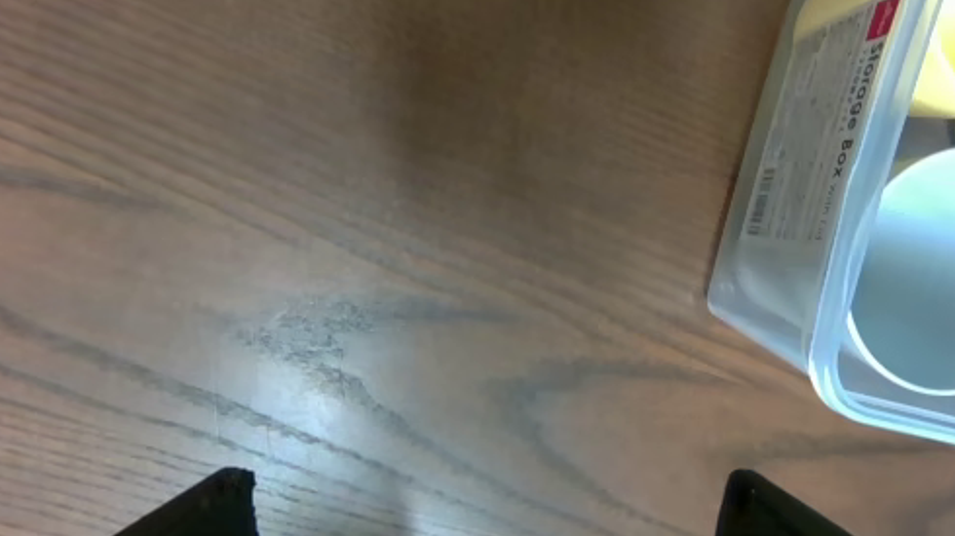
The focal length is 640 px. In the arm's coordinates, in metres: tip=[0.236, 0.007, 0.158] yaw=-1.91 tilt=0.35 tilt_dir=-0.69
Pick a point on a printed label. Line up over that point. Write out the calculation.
Printed label: pixel (817, 125)
Spot straight below the gripper: (424, 308)
Offset right in the picture ≈ 0.125 m
Offset up in the picture ≈ 0.070 m
Picture right, in the arm's axes = (cos(yaw), sin(yaw)) = (cos(-1.91), sin(-1.91)) = (-0.333, -0.943)
Picture up, in the arm's axes = (-sin(yaw), cos(yaw)) = (0.943, -0.333)
Move = offset right × picture right + offset up × picture up = 0.125 × (-0.333, -0.943) + 0.070 × (0.943, -0.333) = (0.024, -0.141) m
New position = tip + move = (0.236, 0.007) + (0.024, -0.141) = (0.260, -0.134) m
Length of the move = √(0.024² + (-0.141)²) = 0.143 m
Lined up already (within 0.02 m)? 0.143 ≥ 0.02, so no
